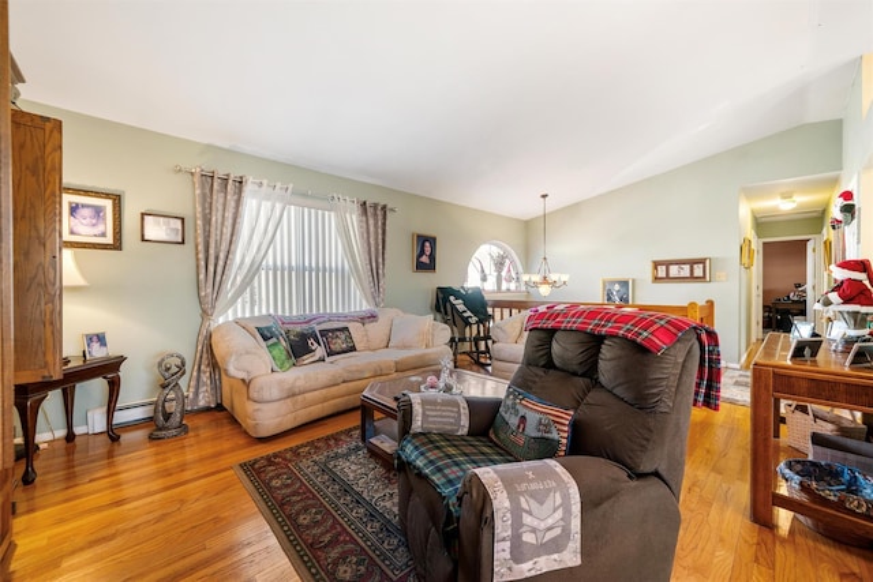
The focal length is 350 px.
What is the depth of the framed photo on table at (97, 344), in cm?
265.8
